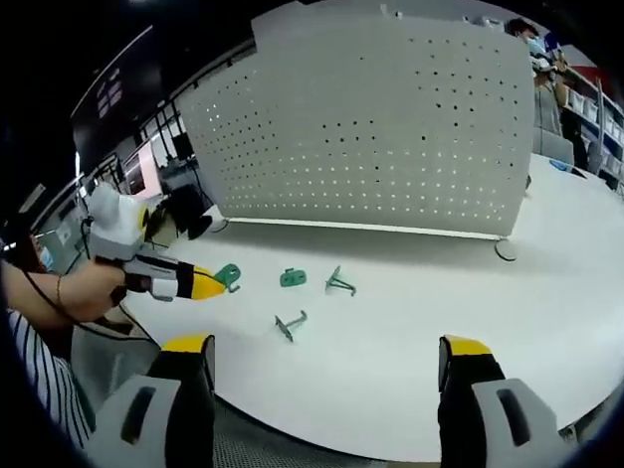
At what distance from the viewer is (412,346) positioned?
8.11 inches

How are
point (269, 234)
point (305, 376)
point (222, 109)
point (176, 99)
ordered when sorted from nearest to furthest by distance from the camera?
point (305, 376) → point (222, 109) → point (269, 234) → point (176, 99)

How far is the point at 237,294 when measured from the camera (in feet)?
1.138

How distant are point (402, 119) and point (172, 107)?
5.724m

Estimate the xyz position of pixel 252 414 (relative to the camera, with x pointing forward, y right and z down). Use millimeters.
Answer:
(175, -76, 216)

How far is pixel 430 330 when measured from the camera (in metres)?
0.214

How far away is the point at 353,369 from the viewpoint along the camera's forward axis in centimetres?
20.5

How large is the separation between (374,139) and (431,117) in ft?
0.318

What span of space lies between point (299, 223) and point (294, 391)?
1.140ft

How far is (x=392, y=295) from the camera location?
0.273 metres

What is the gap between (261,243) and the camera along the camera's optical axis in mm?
451

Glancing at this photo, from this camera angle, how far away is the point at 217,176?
0.489m

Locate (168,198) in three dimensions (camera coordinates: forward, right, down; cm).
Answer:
(66.3, -55.0, -14.0)

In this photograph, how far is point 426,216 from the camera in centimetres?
33.4

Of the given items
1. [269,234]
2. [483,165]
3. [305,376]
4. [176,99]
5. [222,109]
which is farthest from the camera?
[176,99]

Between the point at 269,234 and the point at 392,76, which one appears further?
the point at 269,234

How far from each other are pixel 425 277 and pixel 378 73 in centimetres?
31.1

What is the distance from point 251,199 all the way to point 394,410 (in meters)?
0.492

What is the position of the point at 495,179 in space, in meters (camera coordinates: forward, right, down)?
(0.232, 0.289, -0.091)

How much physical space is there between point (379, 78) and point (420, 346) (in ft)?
1.182

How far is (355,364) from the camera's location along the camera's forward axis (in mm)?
209

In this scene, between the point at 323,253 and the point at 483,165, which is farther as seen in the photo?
the point at 323,253

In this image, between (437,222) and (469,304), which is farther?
(437,222)
